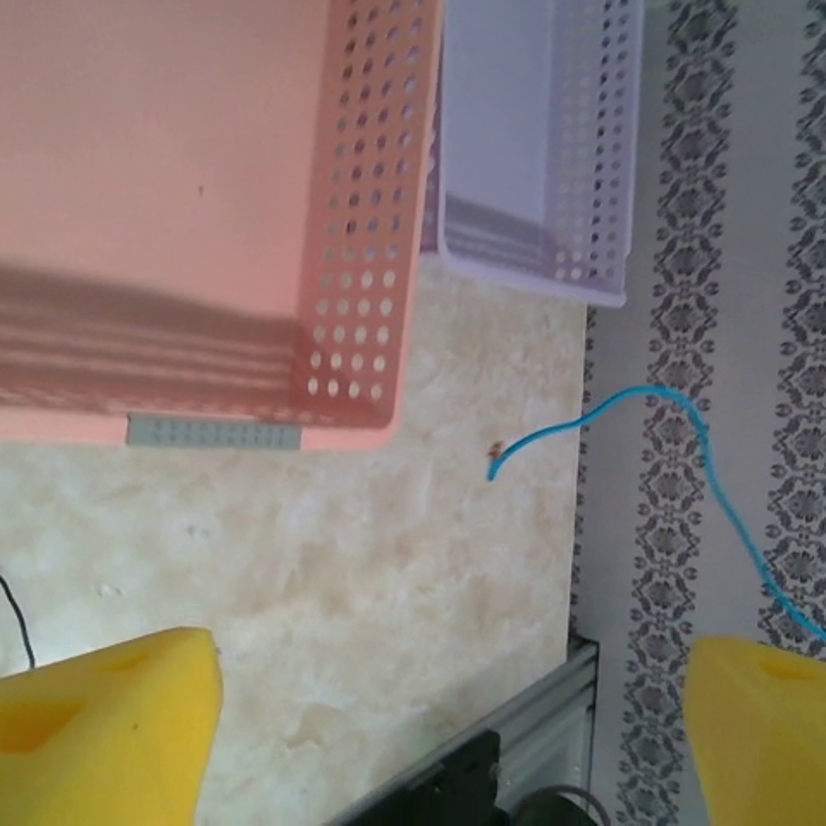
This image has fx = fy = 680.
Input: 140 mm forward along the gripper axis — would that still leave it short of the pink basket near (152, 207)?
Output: yes
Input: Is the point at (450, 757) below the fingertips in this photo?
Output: yes
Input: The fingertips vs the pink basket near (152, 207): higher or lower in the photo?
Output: lower
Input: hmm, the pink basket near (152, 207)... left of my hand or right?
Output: left
